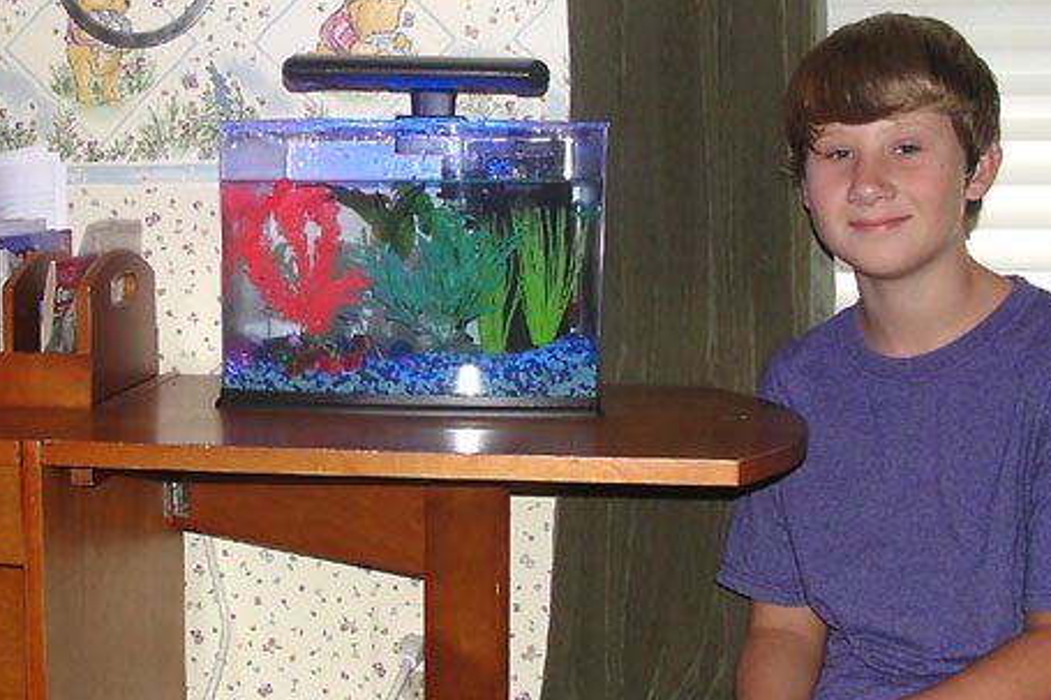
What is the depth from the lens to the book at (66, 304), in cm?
163.0
